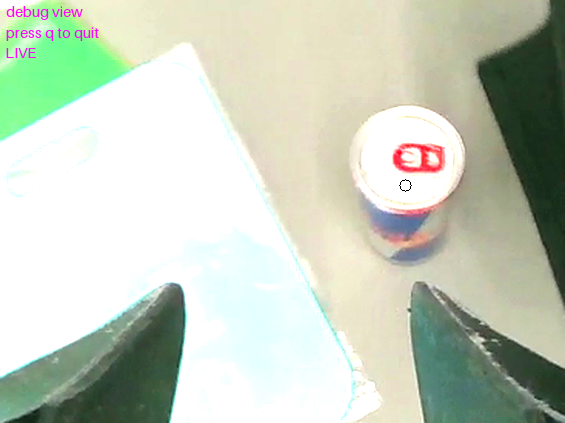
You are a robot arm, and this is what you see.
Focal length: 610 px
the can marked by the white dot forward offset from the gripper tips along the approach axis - 4.4 in
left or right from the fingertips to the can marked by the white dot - right
